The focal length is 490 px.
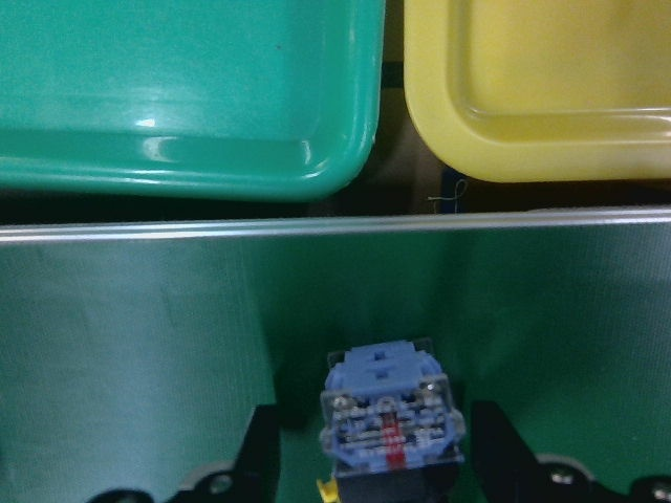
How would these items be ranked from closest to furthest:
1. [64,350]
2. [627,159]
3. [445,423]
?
1. [445,423]
2. [64,350]
3. [627,159]

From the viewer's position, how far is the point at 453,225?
0.454 feet

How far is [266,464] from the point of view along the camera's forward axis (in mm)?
122

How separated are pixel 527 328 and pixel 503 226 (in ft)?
0.105

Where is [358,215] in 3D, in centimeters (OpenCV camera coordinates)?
(0.9, -1.5, 20.6)

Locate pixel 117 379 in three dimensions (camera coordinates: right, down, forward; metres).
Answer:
(-0.068, 0.040, 0.150)

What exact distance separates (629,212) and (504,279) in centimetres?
4.0

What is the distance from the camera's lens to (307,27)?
0.185m

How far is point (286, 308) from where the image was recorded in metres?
0.144

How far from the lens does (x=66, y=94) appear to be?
19.3cm

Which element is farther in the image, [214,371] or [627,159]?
[627,159]

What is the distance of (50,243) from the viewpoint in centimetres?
14.0

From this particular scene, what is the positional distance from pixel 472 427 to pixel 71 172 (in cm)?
16.0

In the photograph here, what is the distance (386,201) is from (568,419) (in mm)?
105

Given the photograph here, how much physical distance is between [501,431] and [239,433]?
0.080 m

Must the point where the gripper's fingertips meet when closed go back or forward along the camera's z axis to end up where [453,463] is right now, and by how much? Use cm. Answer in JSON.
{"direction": "back", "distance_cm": 4.5}

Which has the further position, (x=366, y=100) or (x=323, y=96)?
(x=323, y=96)

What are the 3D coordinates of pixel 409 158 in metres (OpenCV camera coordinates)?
(0.030, -0.038, 0.201)

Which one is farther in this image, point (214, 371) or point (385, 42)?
point (385, 42)

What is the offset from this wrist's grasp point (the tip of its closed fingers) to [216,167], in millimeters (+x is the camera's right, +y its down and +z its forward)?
(-56, -88, 18)

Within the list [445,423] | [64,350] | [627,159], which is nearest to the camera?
[445,423]

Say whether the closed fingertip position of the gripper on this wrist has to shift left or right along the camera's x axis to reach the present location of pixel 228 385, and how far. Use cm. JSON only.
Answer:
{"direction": "left", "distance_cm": 4.6}

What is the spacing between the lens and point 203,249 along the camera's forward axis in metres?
0.140

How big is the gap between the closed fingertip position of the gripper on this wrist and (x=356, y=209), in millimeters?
88

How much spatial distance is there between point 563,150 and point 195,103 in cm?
13.9

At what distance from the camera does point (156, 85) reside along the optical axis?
0.192 meters

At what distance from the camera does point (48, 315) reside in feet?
0.478
